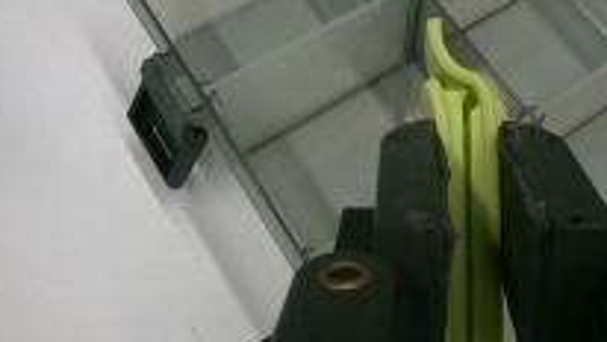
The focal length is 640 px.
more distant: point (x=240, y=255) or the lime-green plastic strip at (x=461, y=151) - point (x=240, y=255)
